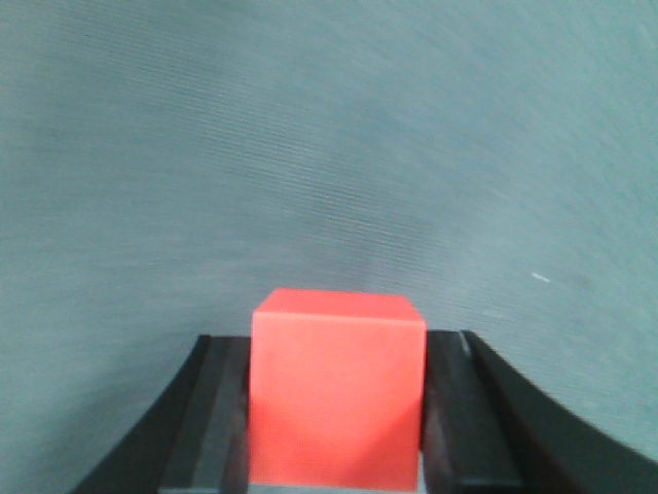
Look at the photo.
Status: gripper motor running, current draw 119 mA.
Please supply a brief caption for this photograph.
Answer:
Red block between dark gripper fingers
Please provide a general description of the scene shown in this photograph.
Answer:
A bright red, block-shaped object is positioned between two dark gripper fingers at the bottom of the view. Behind it is a largely plain, grey-green surface with a faint texture and a small pale mark on the right.
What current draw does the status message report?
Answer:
The reported current draw is 119 mA.
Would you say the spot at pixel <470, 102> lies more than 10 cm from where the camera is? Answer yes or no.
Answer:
Yes.
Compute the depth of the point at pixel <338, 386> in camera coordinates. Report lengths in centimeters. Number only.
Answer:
9.9
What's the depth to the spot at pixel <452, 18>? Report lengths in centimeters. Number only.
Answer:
16.1
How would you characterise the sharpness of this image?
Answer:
Soft and somewhat blurry.
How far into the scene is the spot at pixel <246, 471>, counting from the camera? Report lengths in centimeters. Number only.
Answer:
9.3
